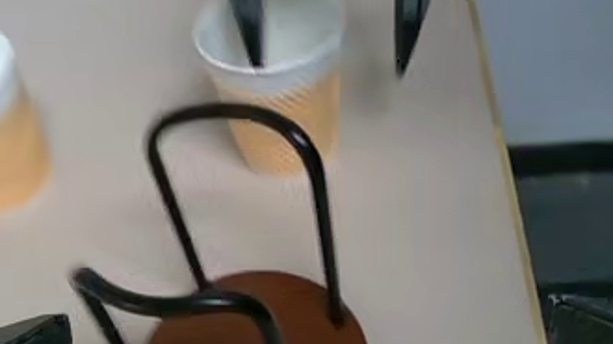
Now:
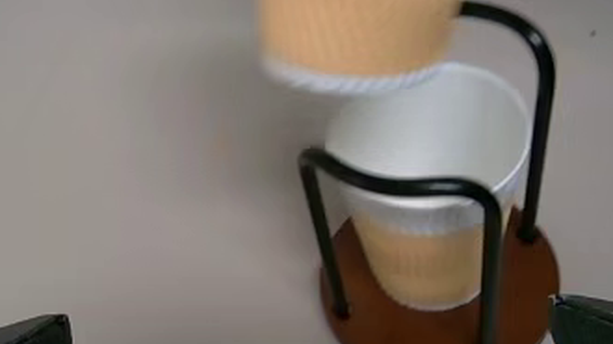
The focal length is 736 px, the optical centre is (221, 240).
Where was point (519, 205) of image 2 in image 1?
[322, 285]
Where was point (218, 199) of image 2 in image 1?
[33, 309]
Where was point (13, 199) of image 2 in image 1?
out of view
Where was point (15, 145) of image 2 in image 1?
out of view
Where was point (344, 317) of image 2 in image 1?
out of view
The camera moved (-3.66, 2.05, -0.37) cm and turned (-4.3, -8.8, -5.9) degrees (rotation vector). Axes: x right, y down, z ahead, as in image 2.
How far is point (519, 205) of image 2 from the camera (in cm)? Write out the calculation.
Same point in image 1: (322, 285)
Lens distortion: small
Corrected for the turn = (322, 285) rotated by (4.3, 8.8, 5.9) degrees = (438, 247)
Parallax in x = 438 - 519 = -81 px
Pixels from centre = 438 - 221 = 217 px
Depth = (focal length · move right - pixels from centre · move ahead) / parallax = (736 · (-3.66) - 217 · (-0.37)) / (-81) = (-2693.76 - (-80.29)) / (-81) = -2613.47 / (-81) = 32.3 cm
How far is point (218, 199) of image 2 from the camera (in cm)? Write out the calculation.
Same point in image 1: (33, 309)
Lens distortion: small
Corrected for the turn = (33, 309) rotated by (4.3, 8.8, 5.9) degrees = (147, 239)
Parallax in x = 147 - 218 = -71 px
Pixels from centre = 147 - 221 = -74 px
Depth = (focal length · move right - pixels from centre · move ahead) / parallax = (736 · (-3.66) - (-74) · (-0.37)) / (-71) = (-2693.76 - 27.38) / (-71) = -2721.14 / (-71) = 38.3 cm
